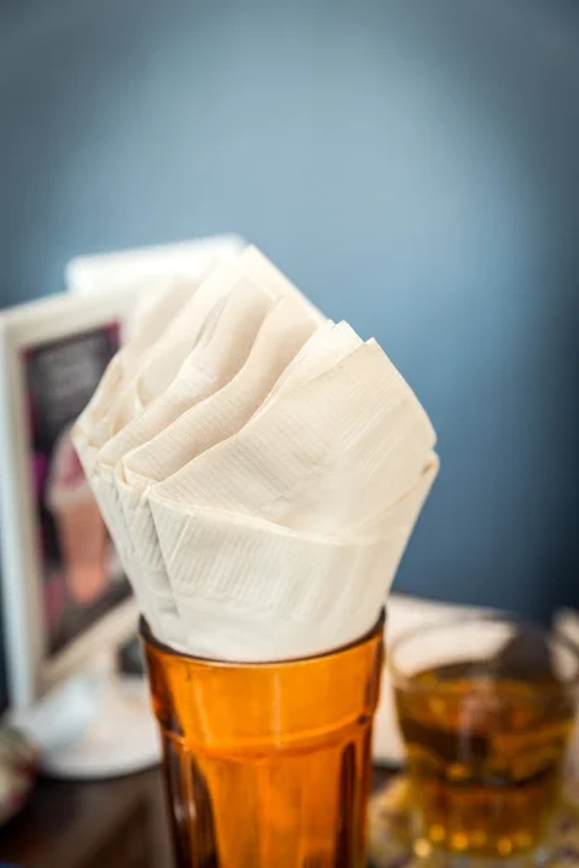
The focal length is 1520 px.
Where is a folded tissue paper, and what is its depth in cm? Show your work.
Location: (256, 467)
Edges: (213, 271), (297, 656)
Size in pixels = √((297 − 213)² + (656 − 271)²) = 394 px
Real size ≈ 11.9 cm
Depth = focal length × real size / size in pixels = 1520 × 11.9 / 394 = 45.9 cm
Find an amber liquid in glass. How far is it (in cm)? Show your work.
Location: (484, 755)
Edges: (472, 663), (497, 857)
Size in pixels = √((497 − 472)² + (857 − 663)²) = 196 px
Real size ≈ 8.6 cm
Depth = focal length × real size / size in pixels = 1520 × 8.6 / 196 = 66.7 cm
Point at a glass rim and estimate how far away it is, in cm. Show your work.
Location: (259, 664)
Edges: (146, 644), (381, 635)
Size in pixels = √((381 − 146)² + (644 − 635)²) = 235 px
Real size ≈ 7.6 cm
Depth = focal length × real size / size in pixels = 1520 × 7.6 / 235 = 49.2 cm
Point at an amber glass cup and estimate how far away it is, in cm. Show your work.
Location: (268, 755)
Edges: (141, 634), (364, 839)
Size in pixels = √((364 − 141)² + (839 − 634)²) = 303 px
Real size ≈ 9.8 cm
Depth = focal length × real size / size in pixels = 1520 × 9.8 / 303 = 49.2 cm
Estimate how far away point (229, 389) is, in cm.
46.2
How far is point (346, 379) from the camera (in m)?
0.446
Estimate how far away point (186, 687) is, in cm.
47.9
